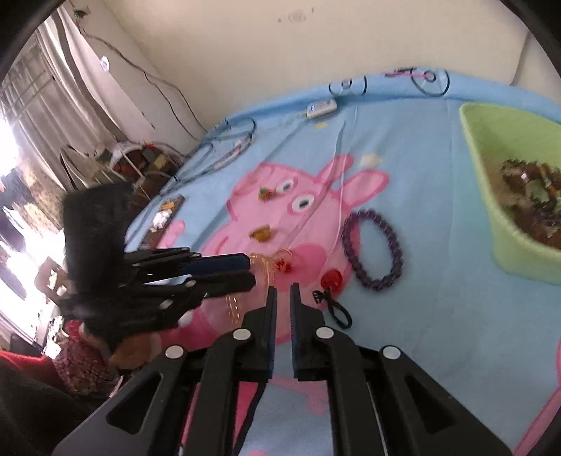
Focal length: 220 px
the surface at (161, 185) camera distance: 69.6 centimeters
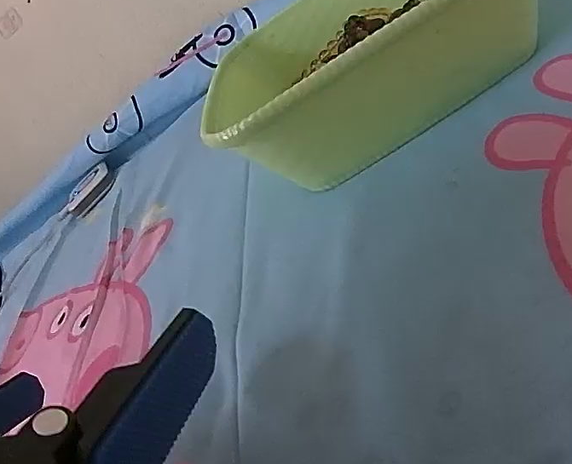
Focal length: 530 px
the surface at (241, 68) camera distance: 32.7 centimeters
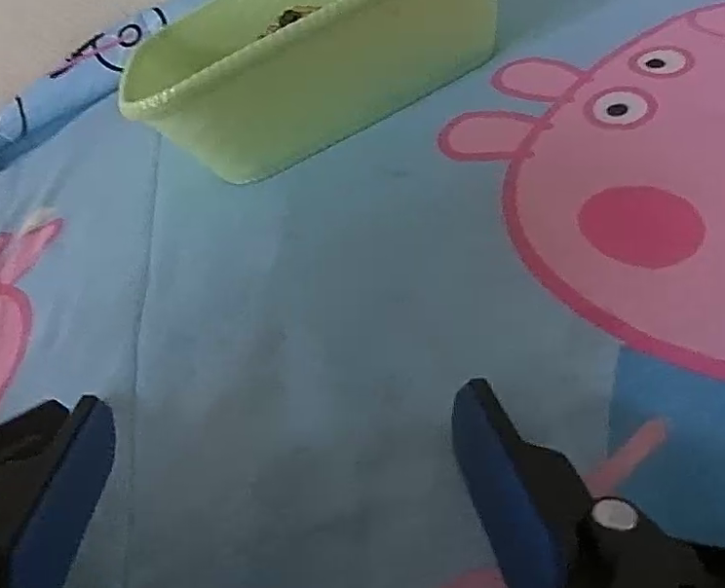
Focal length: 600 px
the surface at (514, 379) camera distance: 13.1 centimeters
